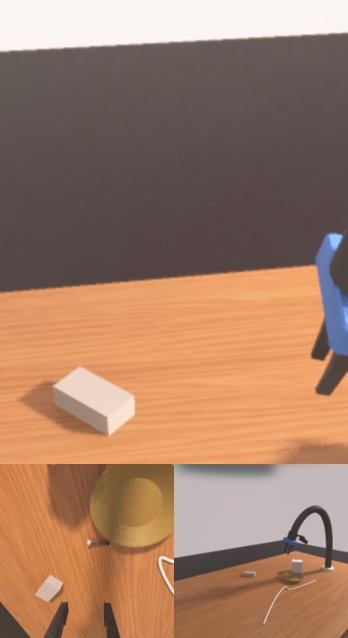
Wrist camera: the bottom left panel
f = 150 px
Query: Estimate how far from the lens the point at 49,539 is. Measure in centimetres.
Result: 33.3 cm
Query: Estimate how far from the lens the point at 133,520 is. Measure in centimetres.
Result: 26.1 cm
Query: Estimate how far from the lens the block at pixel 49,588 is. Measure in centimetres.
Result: 40.0 cm
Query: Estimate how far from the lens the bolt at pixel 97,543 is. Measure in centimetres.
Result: 30.0 cm
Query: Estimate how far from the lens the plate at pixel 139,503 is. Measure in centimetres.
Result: 24.1 cm
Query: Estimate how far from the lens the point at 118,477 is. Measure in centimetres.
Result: 22.0 cm
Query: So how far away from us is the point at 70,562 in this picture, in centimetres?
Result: 36.2 cm
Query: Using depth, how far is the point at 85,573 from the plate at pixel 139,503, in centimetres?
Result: 21.0 cm
